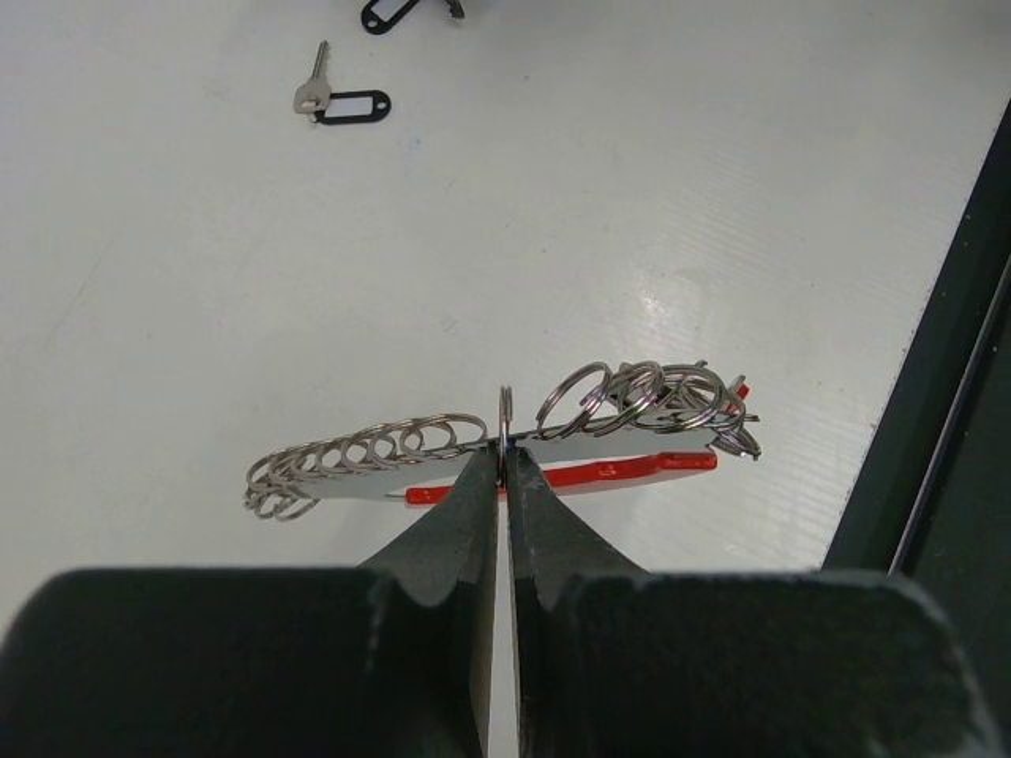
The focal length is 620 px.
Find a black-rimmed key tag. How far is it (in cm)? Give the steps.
Location: (376, 101)
Endpoints: (325, 109), (390, 105)
Apparent size = sqrt((390 - 325)^2 + (109 - 105)^2) = 65 px
Actual size ≈ 4.0 cm
Distance from the camera = focal length * actual size / apparent size = 620 * 4.0 / 65 = 38.2 cm
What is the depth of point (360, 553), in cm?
32.3
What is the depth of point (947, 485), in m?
0.308
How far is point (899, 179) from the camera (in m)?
0.344
